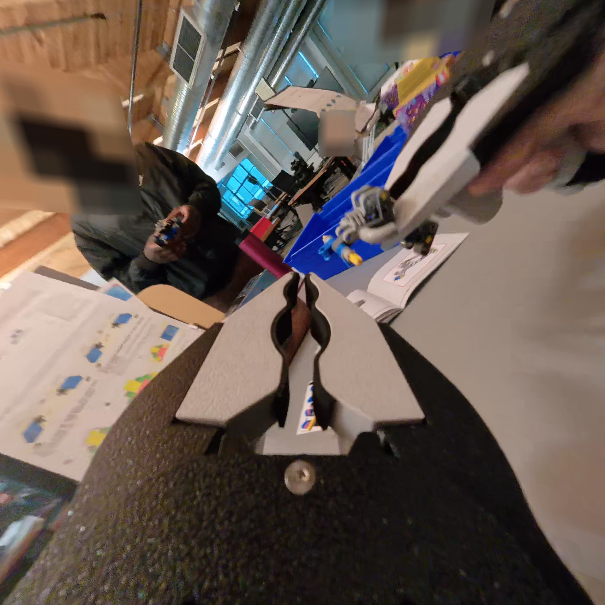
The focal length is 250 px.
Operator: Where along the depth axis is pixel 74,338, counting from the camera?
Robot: About 47.7 centimeters from the camera.
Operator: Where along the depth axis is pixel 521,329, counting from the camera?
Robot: About 21.7 centimeters from the camera.
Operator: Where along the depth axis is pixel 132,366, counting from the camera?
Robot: About 46.8 centimeters from the camera.
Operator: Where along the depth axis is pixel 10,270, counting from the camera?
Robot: About 397.6 centimeters from the camera.
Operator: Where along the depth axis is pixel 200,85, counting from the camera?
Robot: About 353.7 centimeters from the camera.
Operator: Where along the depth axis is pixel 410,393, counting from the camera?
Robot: About 7.1 centimeters from the camera.
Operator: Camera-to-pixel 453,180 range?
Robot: 13.7 centimeters from the camera.
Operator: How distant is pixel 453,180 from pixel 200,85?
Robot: roughly 475.1 centimeters
